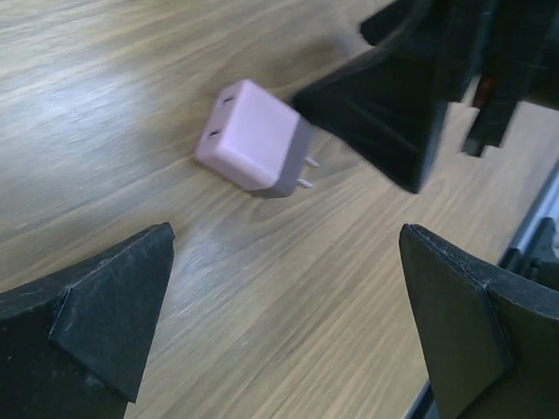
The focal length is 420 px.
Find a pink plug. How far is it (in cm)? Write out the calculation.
Position in the image: (255, 138)
Edge pixels: (212, 113), (302, 168)
Apparent span = sqrt((302 - 212)^2 + (168 - 113)^2) = 105 px
Real span ≈ 4.9 cm
Distance = focal length * real span / apparent span = 420 * 4.9 / 105 = 19.6 cm
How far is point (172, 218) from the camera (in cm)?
18.2
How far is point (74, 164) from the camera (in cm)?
15.7
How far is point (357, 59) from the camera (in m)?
0.172
